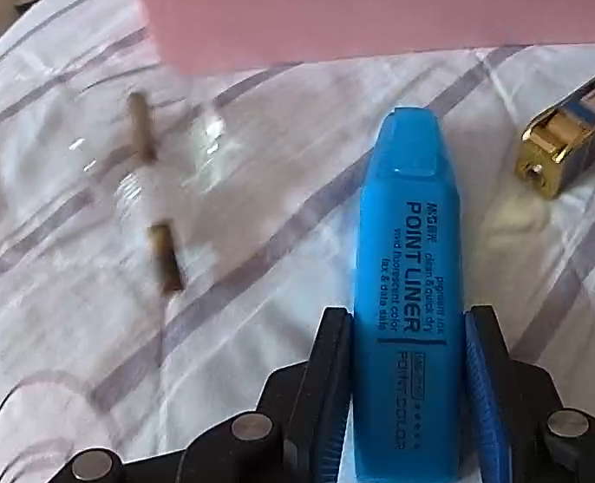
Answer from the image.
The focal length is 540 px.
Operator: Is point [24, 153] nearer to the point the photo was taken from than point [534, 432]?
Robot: no
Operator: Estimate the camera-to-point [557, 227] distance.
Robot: The camera sees point [557, 227] at a depth of 0.132 m.
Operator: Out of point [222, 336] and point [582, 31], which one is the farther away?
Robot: Seen from the camera, of point [222, 336] and point [582, 31] the further one is point [582, 31].
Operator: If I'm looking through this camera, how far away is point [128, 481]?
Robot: The z-distance from the camera to point [128, 481] is 0.075 m.
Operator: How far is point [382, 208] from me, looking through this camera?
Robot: The camera sees point [382, 208] at a depth of 0.124 m.
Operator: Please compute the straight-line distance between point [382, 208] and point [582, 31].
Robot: distance from point [382, 208] to point [582, 31] is roughly 0.125 m
